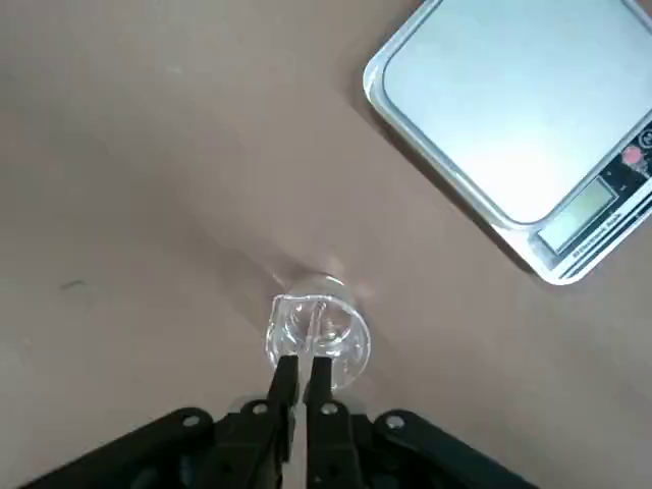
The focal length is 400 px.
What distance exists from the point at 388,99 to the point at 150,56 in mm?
164

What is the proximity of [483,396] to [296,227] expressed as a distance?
193 millimetres

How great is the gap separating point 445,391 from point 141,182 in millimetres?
273

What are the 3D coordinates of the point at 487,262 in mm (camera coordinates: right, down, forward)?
(116, 9, 287)

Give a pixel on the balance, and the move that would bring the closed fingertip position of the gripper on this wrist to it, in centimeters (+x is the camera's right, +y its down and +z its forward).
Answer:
(524, 132), offset (12.8, -12.2, 8.4)

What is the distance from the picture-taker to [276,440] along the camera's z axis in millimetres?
109

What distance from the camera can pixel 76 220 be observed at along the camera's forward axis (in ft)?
0.926

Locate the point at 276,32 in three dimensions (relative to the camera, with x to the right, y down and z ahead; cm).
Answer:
(-3.4, -14.6, 26.4)

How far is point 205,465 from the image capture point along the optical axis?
8.0cm

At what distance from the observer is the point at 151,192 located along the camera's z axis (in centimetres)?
27.9

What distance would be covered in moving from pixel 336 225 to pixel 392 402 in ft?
0.471

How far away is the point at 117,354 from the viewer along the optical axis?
0.976ft

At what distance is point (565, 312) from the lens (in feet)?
0.961

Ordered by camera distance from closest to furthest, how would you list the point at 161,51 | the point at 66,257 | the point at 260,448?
the point at 260,448
the point at 161,51
the point at 66,257

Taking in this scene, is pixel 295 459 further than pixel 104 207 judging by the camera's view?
Yes

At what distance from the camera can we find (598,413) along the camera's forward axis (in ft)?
1.002

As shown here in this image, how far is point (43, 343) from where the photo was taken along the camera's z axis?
11.66 inches

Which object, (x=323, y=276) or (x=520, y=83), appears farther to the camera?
(x=323, y=276)
